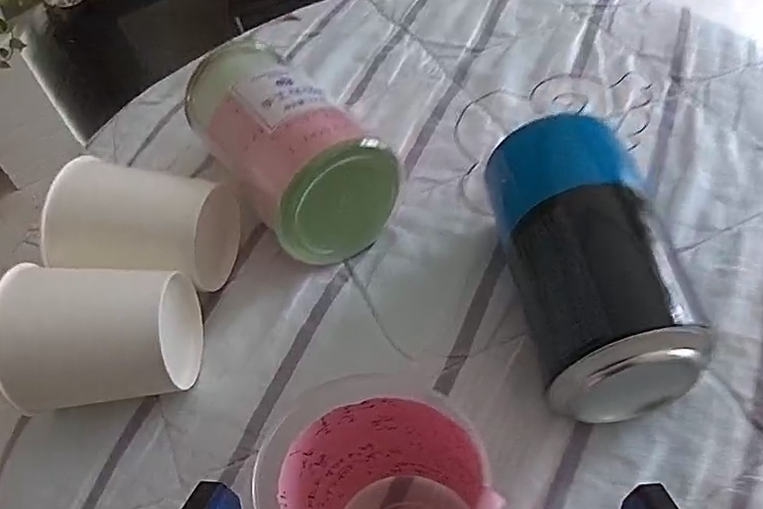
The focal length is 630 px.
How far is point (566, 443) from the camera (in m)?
0.235
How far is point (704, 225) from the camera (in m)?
0.274
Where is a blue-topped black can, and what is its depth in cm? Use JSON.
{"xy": [622, 336], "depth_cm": 19.2}
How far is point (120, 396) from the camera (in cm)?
25.6
